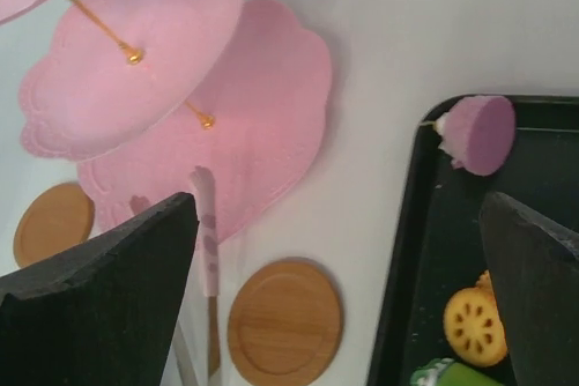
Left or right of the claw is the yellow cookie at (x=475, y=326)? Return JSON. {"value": "right"}
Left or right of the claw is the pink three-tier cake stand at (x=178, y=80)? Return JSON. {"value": "left"}
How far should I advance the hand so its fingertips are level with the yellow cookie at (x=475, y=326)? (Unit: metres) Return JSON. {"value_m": 0.022}
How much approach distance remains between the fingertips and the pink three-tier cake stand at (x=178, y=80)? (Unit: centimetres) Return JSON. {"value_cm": 17.3}
